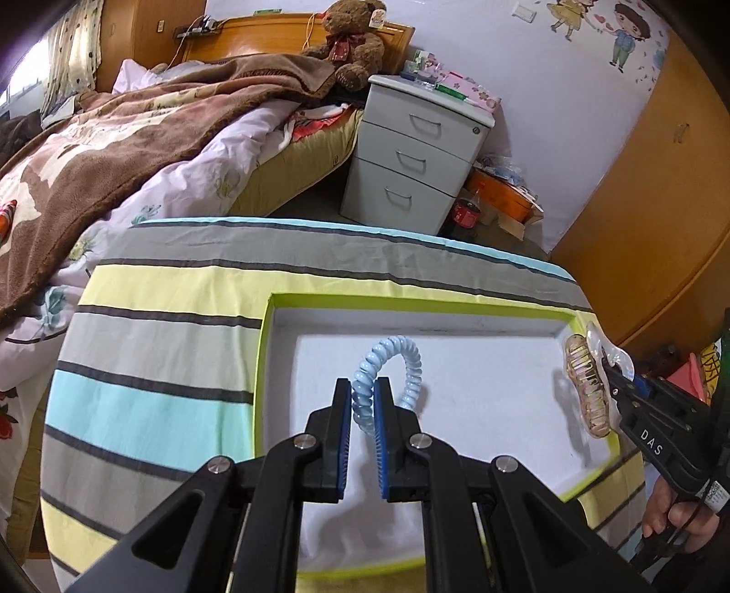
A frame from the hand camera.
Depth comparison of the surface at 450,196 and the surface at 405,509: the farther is the surface at 450,196.
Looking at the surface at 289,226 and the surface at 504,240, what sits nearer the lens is the surface at 289,226.
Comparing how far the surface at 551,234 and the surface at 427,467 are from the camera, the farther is the surface at 551,234.
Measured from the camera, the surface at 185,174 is 0.342 meters away.
